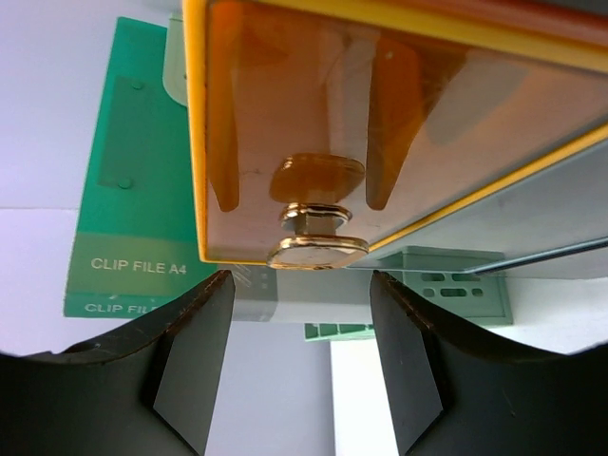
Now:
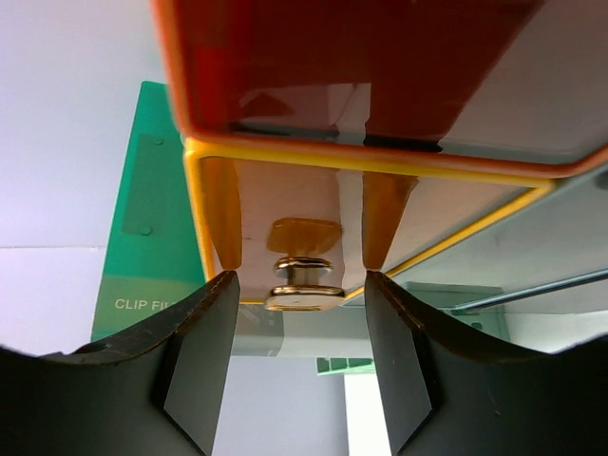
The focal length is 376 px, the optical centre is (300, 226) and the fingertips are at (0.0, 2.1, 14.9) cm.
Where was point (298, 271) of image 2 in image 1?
[311, 219]
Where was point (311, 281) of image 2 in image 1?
[327, 231]
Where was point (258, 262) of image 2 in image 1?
[262, 211]
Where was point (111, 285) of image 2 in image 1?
[86, 243]
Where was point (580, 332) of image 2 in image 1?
[588, 298]
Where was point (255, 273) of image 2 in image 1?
[257, 224]
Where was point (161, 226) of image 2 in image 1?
[143, 178]
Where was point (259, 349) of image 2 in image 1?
[251, 313]
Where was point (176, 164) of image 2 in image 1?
[157, 111]
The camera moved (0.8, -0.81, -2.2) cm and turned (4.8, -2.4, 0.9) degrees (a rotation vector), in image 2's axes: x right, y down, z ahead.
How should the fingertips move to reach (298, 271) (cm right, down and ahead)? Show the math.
Same point in image 1: (311, 219)
Lens distortion: small
With the camera's turn undone = (311, 219) rotated by (-4.8, 2.4, -0.9) degrees = (327, 250)
Shift in x = 327 - 298 = 29 px
Pixels from centre = 327 - 300 = 27 px
Depth = (focal length * move right - pixels from centre * move ahead) / shift = (376 * 0.8 - 27 * (-2.2)) / 29 = (300.8 - (-59.4)) / 29 = 360.2 / 29 = 12.4 cm
Right of the camera = (x - centre x) * depth / focal length = (298 - 300) * 12.4 / 376 = -0.1 cm
Down from the camera = (y - centre y) * depth / focal length = (271 - 226) * 12.4 / 376 = 1.5 cm
Offset = (right, down, depth) - fingertips = (-0.1, 1.5, 12.4) - (0.0, 2.1, 14.9) = (-0.1, -0.6, -2.5) cm
Between the fingers? no
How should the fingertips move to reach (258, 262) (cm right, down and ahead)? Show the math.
Same point in image 1: (262, 211)
Lens distortion: small
With the camera's turn undone = (262, 211) rotated by (-4.8, 2.4, -0.9) degrees = (278, 243)
Shift in x = 278 - 258 = 20 px
Pixels from centre = 278 - 300 = -22 px
Depth = (focal length * move right - pixels from centre * move ahead) / shift = (376 * 0.8 - (-22) * (-2.2)) / 20 = (300.8 - 48.4) / 20 = 252.4 / 20 = 12.6 cm
Right of the camera = (x - centre x) * depth / focal length = (258 - 300) * 12.6 / 376 = -1.4 cm
Down from the camera = (y - centre y) * depth / focal length = (262 - 226) * 12.6 / 376 = 1.2 cm
Offset = (right, down, depth) - fingertips = (-1.4, 1.2, 12.6) - (0.0, 2.1, 14.9) = (-1.4, -0.9, -2.3) cm
Between the fingers? no
